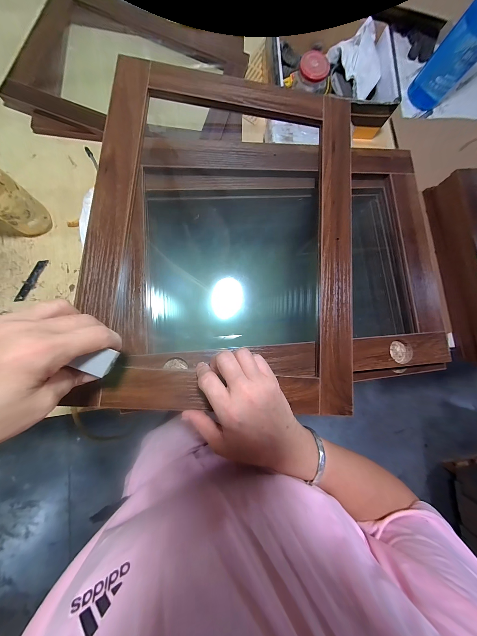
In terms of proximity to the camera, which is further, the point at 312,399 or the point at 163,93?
the point at 163,93

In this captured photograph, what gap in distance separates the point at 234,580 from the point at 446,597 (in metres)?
0.167

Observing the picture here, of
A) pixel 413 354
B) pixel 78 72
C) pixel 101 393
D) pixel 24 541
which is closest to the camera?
pixel 101 393

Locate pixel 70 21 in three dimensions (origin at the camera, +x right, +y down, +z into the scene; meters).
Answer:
(-0.407, -0.716, 0.507)

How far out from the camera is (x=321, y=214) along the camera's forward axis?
0.297 metres

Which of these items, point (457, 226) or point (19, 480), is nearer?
point (457, 226)

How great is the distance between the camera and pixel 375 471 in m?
0.275

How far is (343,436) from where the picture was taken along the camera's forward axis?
1428mm

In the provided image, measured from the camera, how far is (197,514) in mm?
200

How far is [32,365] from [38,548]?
6.226ft

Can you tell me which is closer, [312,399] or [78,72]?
[312,399]

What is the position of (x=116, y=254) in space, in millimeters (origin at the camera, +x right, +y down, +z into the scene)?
(-151, -79, 259)

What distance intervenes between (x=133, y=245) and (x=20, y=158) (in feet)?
1.592

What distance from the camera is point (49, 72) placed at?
0.485 m

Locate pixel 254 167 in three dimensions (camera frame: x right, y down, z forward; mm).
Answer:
(23, -222, 310)

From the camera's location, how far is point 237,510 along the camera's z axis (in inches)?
7.84

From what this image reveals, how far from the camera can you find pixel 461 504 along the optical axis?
1.329 m

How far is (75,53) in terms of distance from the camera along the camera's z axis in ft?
1.683

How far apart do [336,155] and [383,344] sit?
0.286 m

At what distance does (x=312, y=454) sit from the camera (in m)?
0.230

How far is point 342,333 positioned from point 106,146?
0.394 meters

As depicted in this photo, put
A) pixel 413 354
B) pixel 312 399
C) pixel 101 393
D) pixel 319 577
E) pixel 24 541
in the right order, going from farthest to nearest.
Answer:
pixel 24 541, pixel 413 354, pixel 312 399, pixel 101 393, pixel 319 577

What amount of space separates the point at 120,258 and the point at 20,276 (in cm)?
36.4
